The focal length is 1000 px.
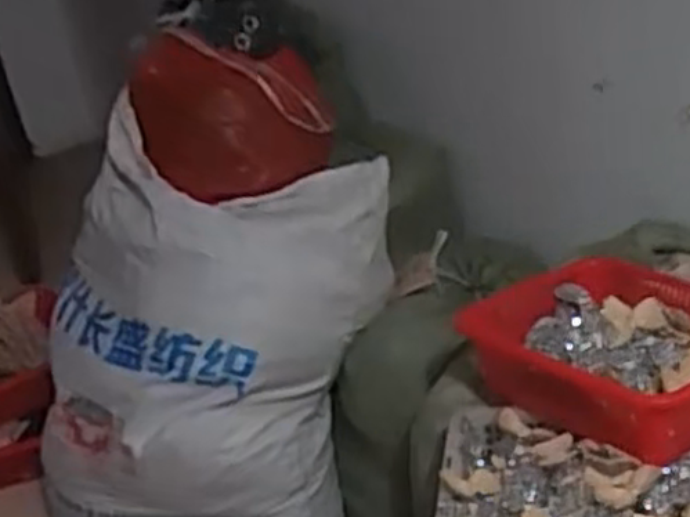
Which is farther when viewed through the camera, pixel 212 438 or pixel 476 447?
pixel 212 438

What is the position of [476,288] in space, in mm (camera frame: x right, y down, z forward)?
(227, 52, 1743)

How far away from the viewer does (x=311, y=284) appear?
1.637 metres

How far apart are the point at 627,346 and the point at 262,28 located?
106.2 centimetres

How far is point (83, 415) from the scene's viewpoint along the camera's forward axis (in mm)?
1731

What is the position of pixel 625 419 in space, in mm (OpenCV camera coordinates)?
(321, 186, 1119)

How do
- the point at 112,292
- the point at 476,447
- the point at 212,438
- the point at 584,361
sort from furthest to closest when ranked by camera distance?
the point at 112,292, the point at 212,438, the point at 476,447, the point at 584,361

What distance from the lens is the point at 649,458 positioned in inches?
44.69

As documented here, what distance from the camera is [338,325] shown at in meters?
1.679

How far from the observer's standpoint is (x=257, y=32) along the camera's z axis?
197.3 centimetres

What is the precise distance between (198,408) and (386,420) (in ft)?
0.948

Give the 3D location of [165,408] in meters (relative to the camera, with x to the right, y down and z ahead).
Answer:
(-0.267, 0.234, 1.623)

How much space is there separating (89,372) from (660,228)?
0.927 metres

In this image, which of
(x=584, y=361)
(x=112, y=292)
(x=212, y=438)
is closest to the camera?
(x=584, y=361)

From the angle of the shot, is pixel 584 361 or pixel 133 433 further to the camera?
pixel 133 433

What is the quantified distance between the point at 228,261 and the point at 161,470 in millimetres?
338

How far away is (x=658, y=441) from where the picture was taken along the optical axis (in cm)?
111.6

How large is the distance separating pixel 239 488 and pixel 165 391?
188 millimetres

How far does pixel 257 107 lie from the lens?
1.651 metres

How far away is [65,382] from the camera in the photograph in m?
1.762

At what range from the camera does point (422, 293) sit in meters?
1.760

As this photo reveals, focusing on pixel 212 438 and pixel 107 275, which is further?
pixel 107 275

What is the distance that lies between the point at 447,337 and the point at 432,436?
0.243 meters
